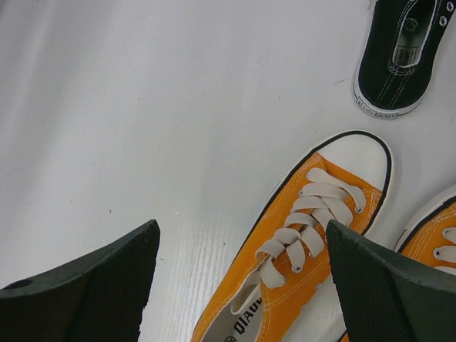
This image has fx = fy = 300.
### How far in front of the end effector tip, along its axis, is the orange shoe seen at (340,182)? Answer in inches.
2.9 inches

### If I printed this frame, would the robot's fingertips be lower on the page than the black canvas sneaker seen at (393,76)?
yes

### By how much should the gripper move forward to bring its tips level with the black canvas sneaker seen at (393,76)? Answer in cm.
13.0 centimetres

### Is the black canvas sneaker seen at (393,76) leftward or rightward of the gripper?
right

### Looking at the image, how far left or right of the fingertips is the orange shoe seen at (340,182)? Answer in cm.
7.6 centimetres right

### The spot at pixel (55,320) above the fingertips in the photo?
no

